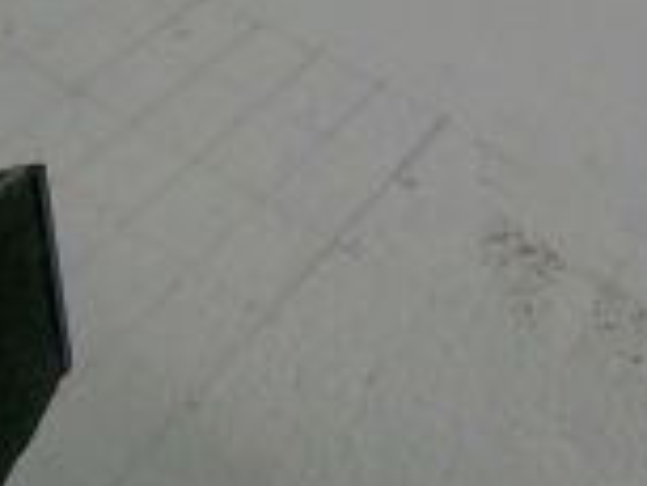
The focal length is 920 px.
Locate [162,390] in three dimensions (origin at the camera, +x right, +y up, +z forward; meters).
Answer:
(-0.030, -0.027, 0.178)

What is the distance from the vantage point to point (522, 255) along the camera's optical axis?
200mm

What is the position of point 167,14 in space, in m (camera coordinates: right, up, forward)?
(-0.042, 0.062, 0.247)

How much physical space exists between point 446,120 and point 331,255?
51 mm

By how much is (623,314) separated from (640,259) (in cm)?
1.6

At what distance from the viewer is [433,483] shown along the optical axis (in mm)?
168

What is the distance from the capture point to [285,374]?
18.1 cm

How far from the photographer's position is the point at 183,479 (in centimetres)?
16.8

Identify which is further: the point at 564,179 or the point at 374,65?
the point at 374,65

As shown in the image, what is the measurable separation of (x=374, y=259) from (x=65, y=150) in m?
0.076

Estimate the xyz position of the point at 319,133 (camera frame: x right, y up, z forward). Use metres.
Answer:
(-0.001, 0.027, 0.221)

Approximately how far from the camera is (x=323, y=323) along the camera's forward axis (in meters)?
0.189

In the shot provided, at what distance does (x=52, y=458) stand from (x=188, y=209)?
0.199 ft

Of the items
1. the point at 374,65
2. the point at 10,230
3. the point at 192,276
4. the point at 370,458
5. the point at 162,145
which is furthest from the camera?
the point at 374,65

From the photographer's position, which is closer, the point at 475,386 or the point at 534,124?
the point at 475,386

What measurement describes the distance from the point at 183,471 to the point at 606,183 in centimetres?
11.6

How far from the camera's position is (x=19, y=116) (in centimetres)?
22.1

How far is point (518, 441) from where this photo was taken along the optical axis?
17.4 cm

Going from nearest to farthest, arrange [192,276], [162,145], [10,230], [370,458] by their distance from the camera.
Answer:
[10,230] < [370,458] < [192,276] < [162,145]

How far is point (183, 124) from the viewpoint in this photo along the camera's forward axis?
221mm

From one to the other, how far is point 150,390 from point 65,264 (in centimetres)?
3.6

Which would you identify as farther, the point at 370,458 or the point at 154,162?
the point at 154,162

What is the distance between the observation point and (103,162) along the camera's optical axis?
0.700 ft
